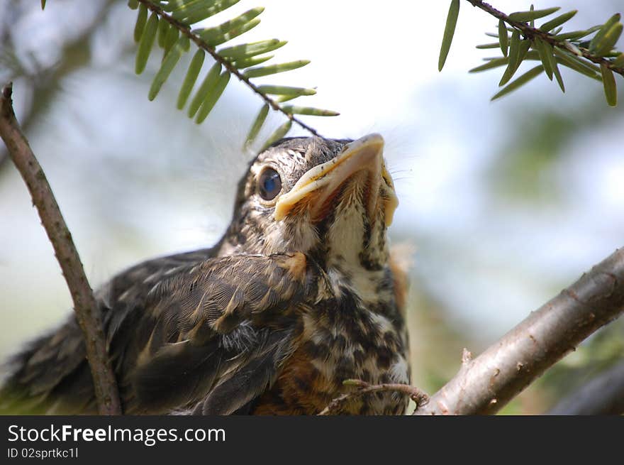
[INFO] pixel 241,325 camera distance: 27.8 centimeters
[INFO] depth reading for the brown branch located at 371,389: 22.7 centimeters
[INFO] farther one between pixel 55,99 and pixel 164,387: pixel 55,99
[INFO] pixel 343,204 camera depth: 29.4 centimeters
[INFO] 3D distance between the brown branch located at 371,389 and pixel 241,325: 6.1 centimeters
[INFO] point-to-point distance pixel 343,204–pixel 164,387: 7.2 centimeters
